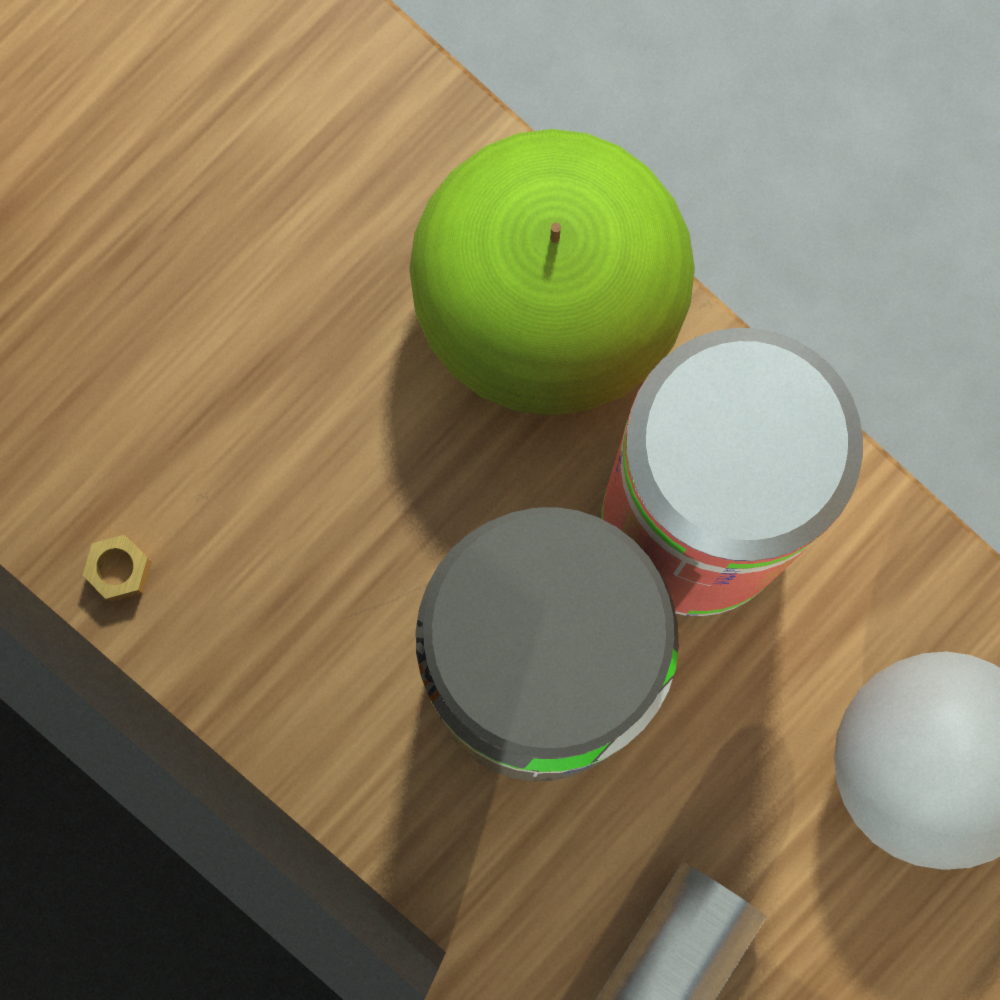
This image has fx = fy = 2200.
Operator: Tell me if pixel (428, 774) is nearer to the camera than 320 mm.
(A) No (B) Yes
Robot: A
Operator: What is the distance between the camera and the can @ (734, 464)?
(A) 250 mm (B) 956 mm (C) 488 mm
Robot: C
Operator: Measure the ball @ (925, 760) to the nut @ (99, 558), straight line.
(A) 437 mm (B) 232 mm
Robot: B
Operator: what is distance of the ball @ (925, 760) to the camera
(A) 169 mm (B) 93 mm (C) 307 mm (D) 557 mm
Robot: D
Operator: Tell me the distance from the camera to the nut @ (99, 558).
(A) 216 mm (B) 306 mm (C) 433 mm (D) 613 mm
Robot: D
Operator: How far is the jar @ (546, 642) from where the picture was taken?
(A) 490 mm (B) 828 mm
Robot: A
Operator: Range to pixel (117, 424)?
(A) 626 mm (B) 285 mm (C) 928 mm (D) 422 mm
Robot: A
